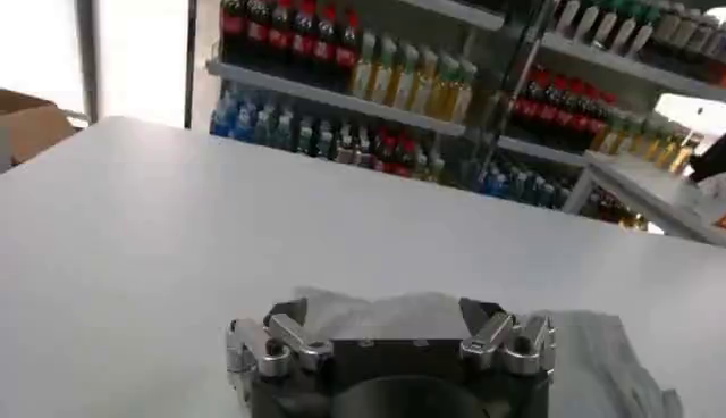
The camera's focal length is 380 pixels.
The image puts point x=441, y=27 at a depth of 4.9 feet.
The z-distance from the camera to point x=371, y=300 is 1.1 feet.
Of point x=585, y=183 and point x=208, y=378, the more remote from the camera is point x=585, y=183.
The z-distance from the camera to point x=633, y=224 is 5.3 feet.
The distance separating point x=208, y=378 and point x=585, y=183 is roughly 4.5 feet.
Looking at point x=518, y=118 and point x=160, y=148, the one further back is point x=518, y=118.
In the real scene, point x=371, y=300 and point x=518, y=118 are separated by 4.1 feet, point to point.
